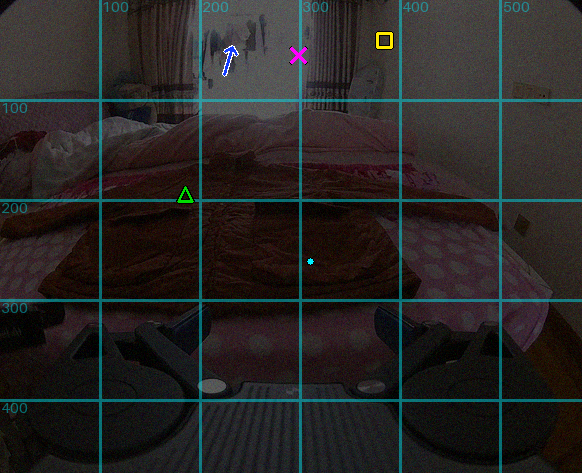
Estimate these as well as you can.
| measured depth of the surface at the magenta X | 262 cm. |
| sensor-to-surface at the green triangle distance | 58 cm. |
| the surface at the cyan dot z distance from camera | 38 cm. |
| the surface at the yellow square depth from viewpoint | 201 cm. |
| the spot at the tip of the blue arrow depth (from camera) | 260 cm. |
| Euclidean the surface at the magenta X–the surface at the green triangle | 295 cm. |
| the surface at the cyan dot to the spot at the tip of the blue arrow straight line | 334 cm. |
